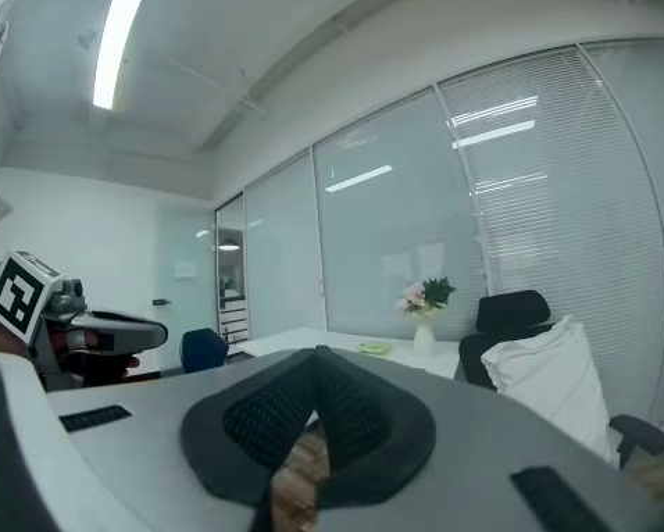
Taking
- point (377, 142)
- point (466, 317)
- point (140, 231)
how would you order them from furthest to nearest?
point (140, 231), point (377, 142), point (466, 317)

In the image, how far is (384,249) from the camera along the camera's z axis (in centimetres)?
129.8

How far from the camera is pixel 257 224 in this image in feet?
6.86

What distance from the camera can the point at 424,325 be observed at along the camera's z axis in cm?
91.3

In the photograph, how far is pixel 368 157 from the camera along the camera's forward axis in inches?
52.99

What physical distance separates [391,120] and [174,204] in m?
2.81

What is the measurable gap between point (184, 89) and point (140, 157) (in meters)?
1.11

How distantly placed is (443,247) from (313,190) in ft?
3.53

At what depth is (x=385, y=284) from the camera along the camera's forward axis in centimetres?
129.5

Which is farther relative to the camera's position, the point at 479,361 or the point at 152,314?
the point at 152,314

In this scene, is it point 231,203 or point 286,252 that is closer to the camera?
point 286,252

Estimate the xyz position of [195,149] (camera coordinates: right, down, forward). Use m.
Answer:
(-2.120, -1.783, 2.569)

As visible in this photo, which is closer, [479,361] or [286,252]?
[479,361]

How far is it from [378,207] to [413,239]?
12.20 inches

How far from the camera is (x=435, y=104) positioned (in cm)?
104.9

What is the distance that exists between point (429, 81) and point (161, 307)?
3433 millimetres

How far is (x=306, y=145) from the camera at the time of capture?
1.67 m

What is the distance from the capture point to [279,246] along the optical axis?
1.87 meters

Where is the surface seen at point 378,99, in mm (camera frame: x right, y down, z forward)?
(370, -1230, 1276)

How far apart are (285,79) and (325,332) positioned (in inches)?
107.71

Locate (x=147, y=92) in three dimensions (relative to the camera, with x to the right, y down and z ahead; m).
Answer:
(-2.285, -2.120, 1.524)

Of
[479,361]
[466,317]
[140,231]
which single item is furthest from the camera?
[140,231]

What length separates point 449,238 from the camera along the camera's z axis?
1069mm
